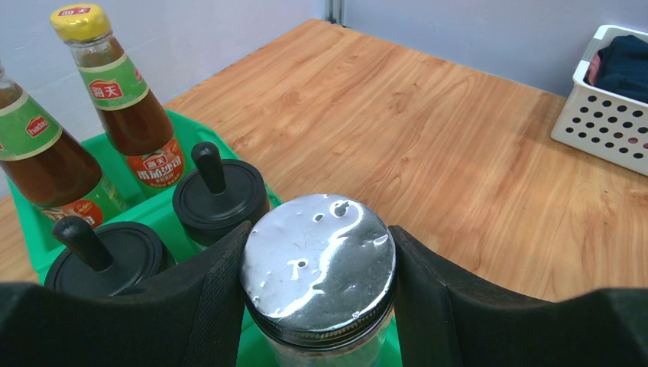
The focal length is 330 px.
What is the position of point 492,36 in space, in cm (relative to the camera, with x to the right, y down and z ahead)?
(28.6, -26.5, 57.5)

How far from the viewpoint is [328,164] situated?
0.398 meters

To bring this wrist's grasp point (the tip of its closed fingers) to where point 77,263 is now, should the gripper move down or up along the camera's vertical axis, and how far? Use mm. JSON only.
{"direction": "down", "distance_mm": 25}

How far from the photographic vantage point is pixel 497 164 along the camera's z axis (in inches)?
15.79

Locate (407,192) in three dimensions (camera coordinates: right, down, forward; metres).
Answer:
(0.087, 0.006, 0.371)

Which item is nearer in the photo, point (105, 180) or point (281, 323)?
point (281, 323)

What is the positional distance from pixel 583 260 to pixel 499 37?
41.9cm

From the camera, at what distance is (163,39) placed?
430mm

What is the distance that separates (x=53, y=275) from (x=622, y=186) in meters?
0.536

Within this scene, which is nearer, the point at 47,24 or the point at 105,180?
the point at 105,180

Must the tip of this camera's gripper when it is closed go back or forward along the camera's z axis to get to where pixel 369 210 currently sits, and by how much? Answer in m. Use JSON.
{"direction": "back", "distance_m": 0.024}

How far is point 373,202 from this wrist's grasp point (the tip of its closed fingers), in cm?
21.8

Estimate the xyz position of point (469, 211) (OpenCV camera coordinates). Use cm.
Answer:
(15.1, 2.6, 35.5)

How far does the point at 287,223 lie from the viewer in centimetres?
12.2

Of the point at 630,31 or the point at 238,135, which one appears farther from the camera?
the point at 630,31

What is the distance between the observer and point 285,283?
107mm

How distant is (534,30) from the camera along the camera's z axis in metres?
0.534

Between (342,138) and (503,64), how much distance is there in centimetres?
37.7

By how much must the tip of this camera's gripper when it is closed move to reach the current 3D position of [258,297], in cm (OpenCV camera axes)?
(-2.2, 1.6, -4.5)

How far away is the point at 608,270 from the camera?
31.1 cm

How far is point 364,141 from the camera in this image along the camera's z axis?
424 mm

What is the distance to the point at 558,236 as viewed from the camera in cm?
33.5

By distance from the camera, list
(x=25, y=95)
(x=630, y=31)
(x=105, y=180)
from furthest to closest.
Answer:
1. (x=630, y=31)
2. (x=105, y=180)
3. (x=25, y=95)

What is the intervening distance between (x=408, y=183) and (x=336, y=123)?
0.135 m

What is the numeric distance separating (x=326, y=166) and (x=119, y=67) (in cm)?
22.6

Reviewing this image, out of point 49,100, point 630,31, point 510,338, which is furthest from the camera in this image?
point 630,31

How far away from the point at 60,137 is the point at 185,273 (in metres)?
0.219
